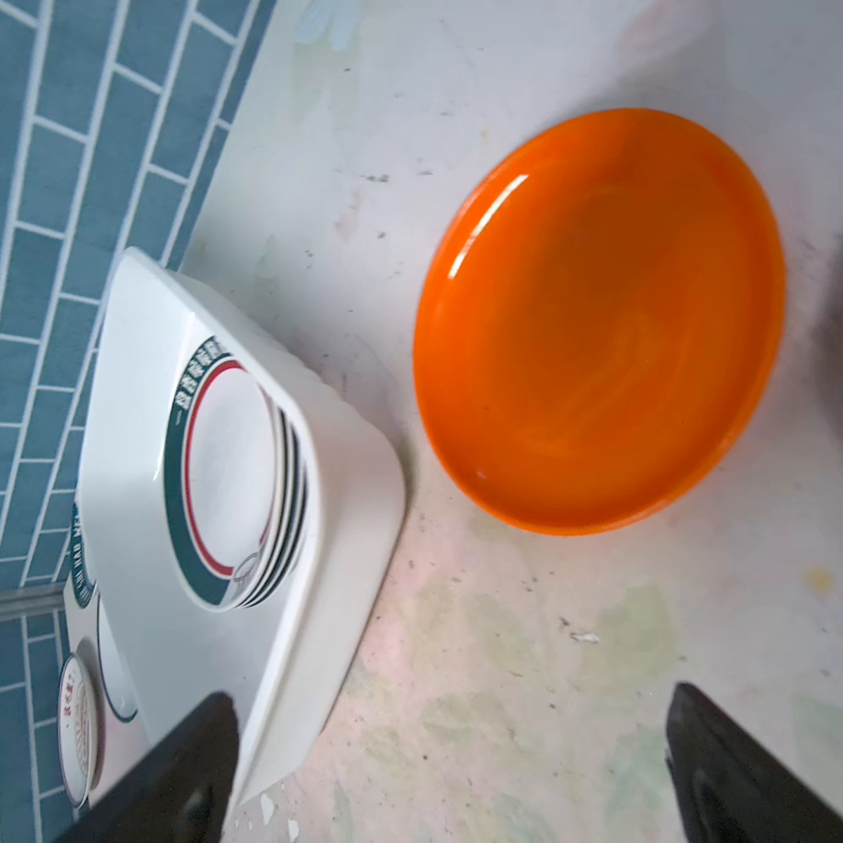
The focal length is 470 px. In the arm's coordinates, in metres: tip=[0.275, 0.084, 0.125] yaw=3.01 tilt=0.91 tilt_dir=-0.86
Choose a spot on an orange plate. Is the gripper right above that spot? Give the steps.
Orange plate: pixel (598, 313)
Going straight down, the gripper lands at: (651, 607)
Gap right in the image: about -0.013 m
Gap up in the image: about 0.106 m
Image right, in the arm's axes = (cos(yaw), sin(yaw)) = (cos(3.01), sin(3.01)) = (-0.991, 0.131)
Image up, in the arm's axes = (-sin(yaw), cos(yaw)) = (-0.131, -0.991)
Move = gap right * image right + gap up * image up = -0.013 * (-0.991, 0.131) + 0.106 * (-0.131, -0.991) = (-0.001, -0.107) m
Target = tip + move = (0.275, 0.084) + (-0.001, -0.107) = (0.274, -0.023) m
Distance to move = sqrt((-0.001)^2 + (-0.107)^2) = 0.107 m
Lined up (within 0.02 m)? 0.107 >= 0.02, so no
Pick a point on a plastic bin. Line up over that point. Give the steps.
Plastic bin: pixel (342, 496)
Going straight down, the gripper lands at: (651, 607)
Gap right in the image: about -0.106 m
Gap up in the image: about 0.037 m
Image right, in the arm's axes = (cos(yaw), sin(yaw)) = (cos(3.01), sin(3.01)) = (-0.991, 0.131)
Image up, in the arm's axes = (-sin(yaw), cos(yaw)) = (-0.131, -0.991)
Move = gap right * image right + gap up * image up = -0.106 * (-0.991, 0.131) + 0.037 * (-0.131, -0.991) = (0.100, -0.051) m
Target = tip + move = (0.275, 0.084) + (0.100, -0.051) = (0.375, 0.033) m
Distance to move = sqrt(0.100^2 + (-0.051)^2) = 0.112 m
Already lined up (within 0.02 m)? 0.112 >= 0.02, so no
